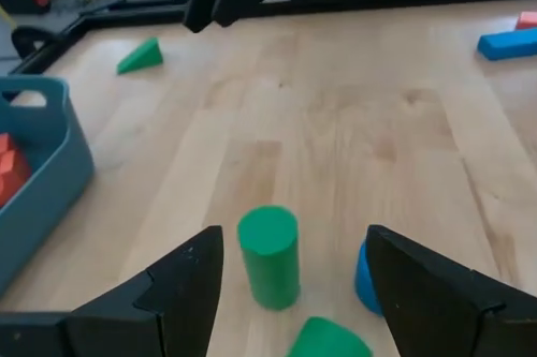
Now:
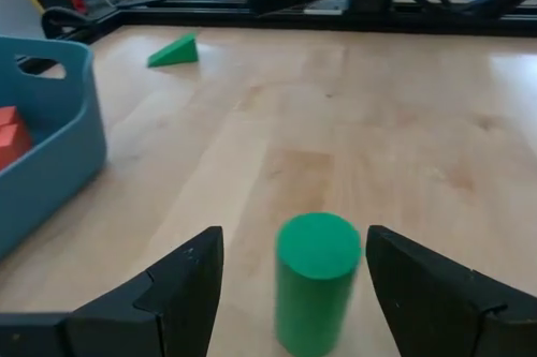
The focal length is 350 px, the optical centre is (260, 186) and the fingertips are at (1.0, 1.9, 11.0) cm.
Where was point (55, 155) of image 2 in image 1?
[51, 178]
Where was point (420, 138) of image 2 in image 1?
[356, 118]
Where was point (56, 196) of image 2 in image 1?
[57, 209]
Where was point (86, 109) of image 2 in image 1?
[69, 135]
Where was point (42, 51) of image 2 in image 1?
[23, 86]
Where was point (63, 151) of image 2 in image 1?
[57, 173]
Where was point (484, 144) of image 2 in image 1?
[408, 117]
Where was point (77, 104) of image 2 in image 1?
[63, 132]
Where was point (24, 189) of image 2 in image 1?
[32, 208]
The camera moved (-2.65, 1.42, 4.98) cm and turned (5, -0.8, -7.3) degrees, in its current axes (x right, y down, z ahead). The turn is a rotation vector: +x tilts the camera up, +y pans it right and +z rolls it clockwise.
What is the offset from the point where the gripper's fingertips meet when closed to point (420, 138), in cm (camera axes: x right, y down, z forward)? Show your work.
Match in image 1: (356, 118)
Lens distortion: small
Corrected for the turn = (356, 118) rotated by (-5, 0.8, 7.3) degrees = (366, 162)
Shift in x = 366 - 420 = -54 px
Pixels from centre = 366 - 260 = 106 px
Depth = (focal length * move right - pixels from centre * move ahead) / shift = (350 * (-2.65) - 106 * 4.98) / (-54) = (-927.5 - 527.88) / (-54) = -1455.38 / (-54) = 27.0 cm
Right of the camera: about 12.5 cm
Down from the camera: about -3.7 cm
From the fingertips = (right, down, depth) - fingertips = (12.5, -3.7, 27.0) - (1.0, 1.9, 11.0) = (11.5, -5.6, 16.0) cm
Between the fingers? no
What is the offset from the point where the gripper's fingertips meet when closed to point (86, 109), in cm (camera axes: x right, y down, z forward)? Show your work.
Match in image 1: (69, 135)
Lens distortion: small
Corrected for the turn = (69, 135) rotated by (-5, 0.8, 7.3) degrees = (83, 143)
Shift in y = 143 - 109 = 34 px
Pixels from centre = 143 - 186 = -43 px
Depth = (focal length * move down - pixels from centre * move ahead) / shift = (350 * 1.42 - (-43) * 4.98) / 34 = (497 - (-214.14)) / 34 = 711.14 / 34 = 20.9 cm
Right of the camera = (x - centre x) * depth / focal length = (86 - 260) * 20.9 / 350 = -10.4 cm
Down from the camera = (y - centre y) * depth / focal length = (109 - 186) * 20.9 / 350 = -4.6 cm
From the fingertips = (right, down, depth) - fingertips = (-10.4, -4.6, 20.9) - (1.0, 1.9, 11.0) = (-11.4, -6.5, 9.9) cm
Between the fingers? no
